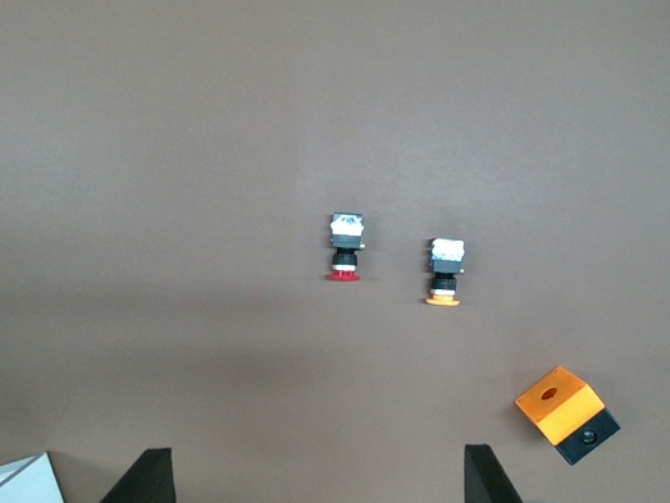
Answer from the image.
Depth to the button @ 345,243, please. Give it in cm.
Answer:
56.8 centimetres
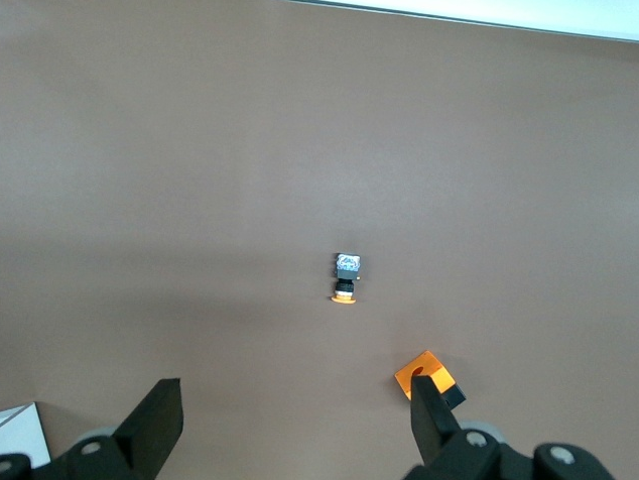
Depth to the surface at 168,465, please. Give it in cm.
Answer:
64.7 centimetres
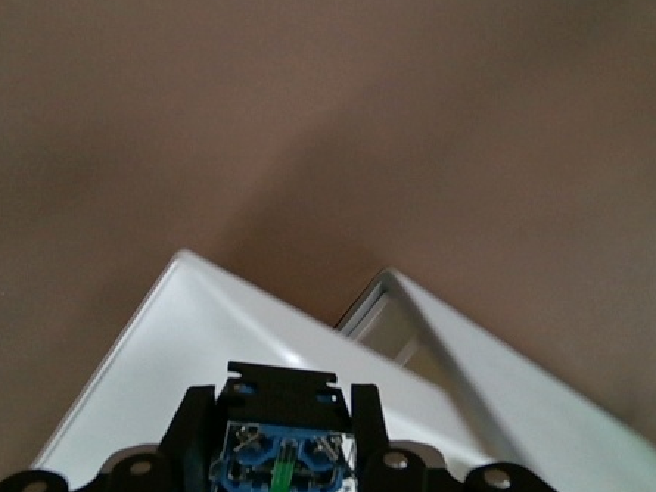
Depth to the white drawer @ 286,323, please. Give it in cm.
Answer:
27.1 centimetres
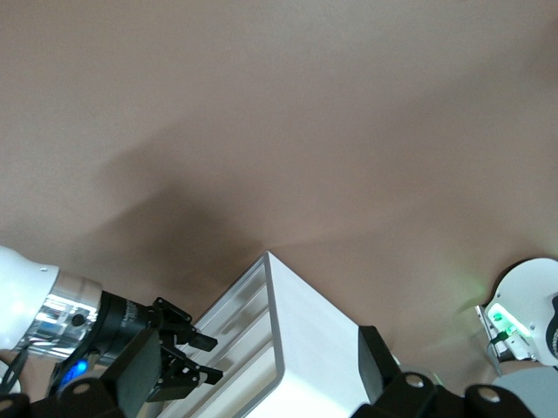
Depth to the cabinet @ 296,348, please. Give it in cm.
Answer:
36.5 centimetres
